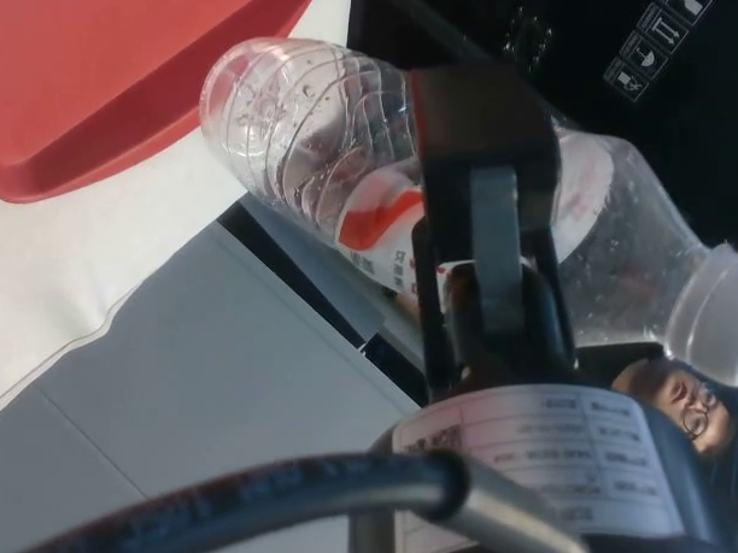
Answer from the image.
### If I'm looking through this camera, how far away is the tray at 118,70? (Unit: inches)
About 16.6 in.

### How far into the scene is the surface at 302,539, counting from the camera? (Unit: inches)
About 42.7 in.

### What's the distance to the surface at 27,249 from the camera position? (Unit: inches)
About 18.8 in.

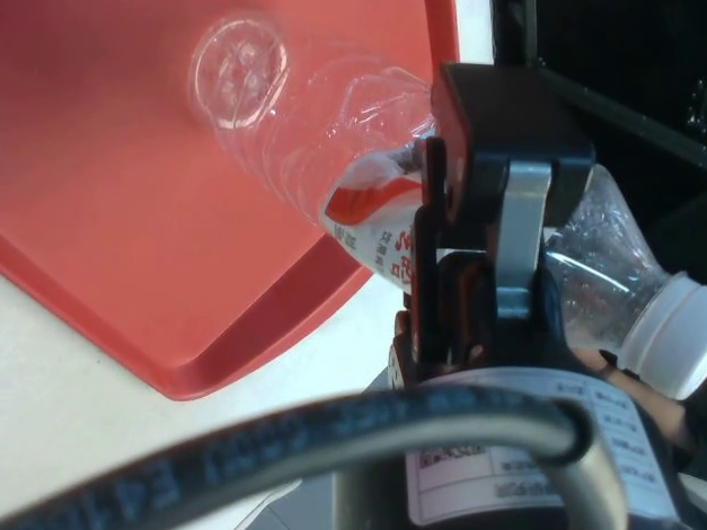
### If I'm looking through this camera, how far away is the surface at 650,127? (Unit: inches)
About 65.1 in.

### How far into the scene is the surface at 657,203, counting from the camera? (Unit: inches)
About 67.3 in.

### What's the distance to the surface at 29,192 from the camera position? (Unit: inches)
About 11.0 in.

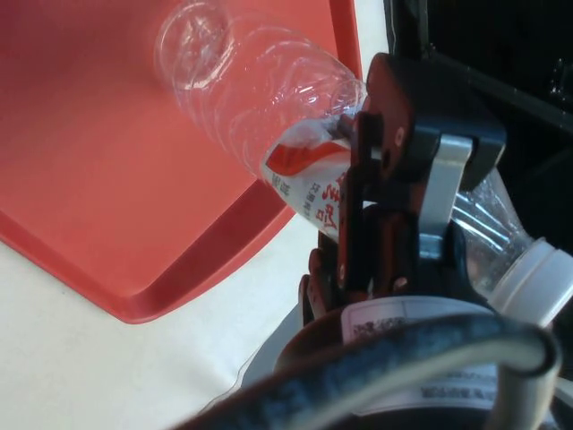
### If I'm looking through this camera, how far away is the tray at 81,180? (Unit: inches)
About 11.8 in.

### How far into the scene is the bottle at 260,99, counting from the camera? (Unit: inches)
About 9.5 in.

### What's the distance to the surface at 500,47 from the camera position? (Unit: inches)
About 63.6 in.

